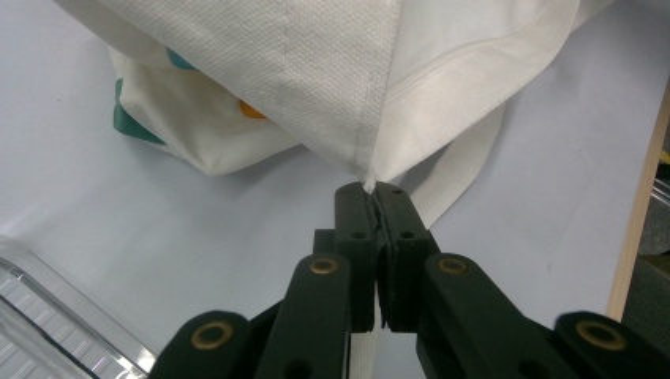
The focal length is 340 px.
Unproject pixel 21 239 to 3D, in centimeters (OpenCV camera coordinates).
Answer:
(-13.7, 2.2, 14.8)

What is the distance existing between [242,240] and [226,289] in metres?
0.024

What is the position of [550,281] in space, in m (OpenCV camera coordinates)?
(0.119, 0.051, 0.188)

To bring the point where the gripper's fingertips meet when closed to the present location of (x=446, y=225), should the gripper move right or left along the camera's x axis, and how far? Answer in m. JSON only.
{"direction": "right", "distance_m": 0.052}

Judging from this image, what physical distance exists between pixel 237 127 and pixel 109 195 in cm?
6.8

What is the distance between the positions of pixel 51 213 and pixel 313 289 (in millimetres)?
154

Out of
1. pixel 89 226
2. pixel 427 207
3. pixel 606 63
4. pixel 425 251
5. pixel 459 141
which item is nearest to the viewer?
pixel 425 251

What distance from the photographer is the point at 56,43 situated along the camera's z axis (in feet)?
0.620

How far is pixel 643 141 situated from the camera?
24.5 centimetres

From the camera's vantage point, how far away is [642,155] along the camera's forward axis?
0.787 ft

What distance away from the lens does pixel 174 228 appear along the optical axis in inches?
6.38

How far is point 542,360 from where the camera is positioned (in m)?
0.049

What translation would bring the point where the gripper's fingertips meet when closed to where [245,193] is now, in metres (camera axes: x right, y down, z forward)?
(-0.056, -0.005, 0.062)

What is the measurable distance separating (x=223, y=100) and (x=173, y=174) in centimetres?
4.7

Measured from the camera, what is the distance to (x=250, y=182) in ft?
0.585

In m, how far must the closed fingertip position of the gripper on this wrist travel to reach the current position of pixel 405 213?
0.025

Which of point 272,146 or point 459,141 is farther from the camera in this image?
point 459,141

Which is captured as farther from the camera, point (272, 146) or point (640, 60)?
point (640, 60)

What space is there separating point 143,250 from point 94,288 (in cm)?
2.4

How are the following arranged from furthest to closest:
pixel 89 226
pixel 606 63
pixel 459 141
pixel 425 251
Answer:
pixel 606 63
pixel 459 141
pixel 89 226
pixel 425 251

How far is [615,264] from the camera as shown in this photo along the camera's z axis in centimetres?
20.1

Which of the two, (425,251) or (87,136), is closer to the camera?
(425,251)

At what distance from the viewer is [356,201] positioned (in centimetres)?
10.0

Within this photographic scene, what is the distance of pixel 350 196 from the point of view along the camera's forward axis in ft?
0.345

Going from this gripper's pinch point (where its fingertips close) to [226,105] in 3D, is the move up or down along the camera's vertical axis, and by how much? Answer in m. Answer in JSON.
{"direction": "up", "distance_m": 0.053}

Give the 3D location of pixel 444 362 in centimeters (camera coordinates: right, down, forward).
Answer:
(2.1, 3.4, 6.7)

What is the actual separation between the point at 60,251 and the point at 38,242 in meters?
0.010
